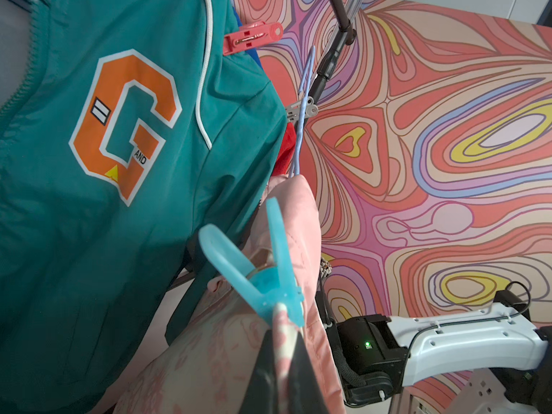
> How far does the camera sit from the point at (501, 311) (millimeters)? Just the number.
340
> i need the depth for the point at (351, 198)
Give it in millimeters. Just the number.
821
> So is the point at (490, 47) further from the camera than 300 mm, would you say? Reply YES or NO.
YES
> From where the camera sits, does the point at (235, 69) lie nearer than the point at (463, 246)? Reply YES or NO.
YES
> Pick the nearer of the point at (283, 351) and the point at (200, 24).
point at (283, 351)
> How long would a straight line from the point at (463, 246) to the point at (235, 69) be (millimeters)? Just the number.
731
